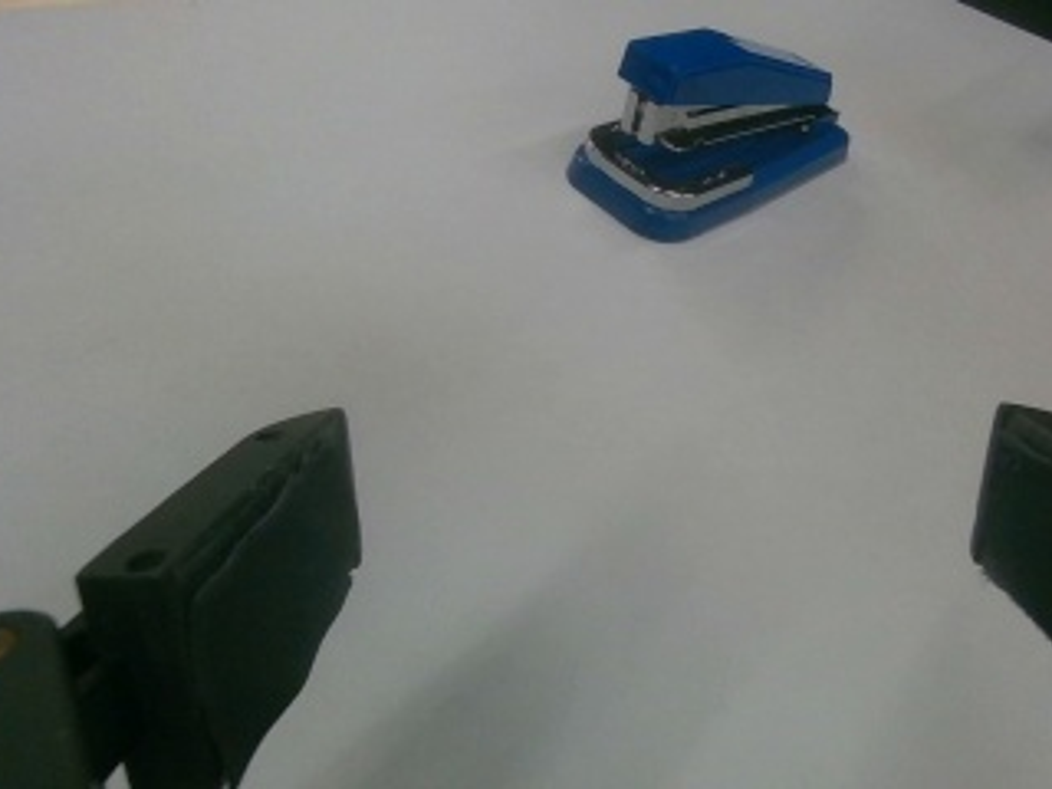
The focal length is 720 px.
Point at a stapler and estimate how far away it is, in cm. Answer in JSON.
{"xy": [728, 133], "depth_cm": 26.6}
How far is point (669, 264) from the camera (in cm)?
24.7
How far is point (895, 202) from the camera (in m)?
0.307
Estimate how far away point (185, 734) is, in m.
0.062
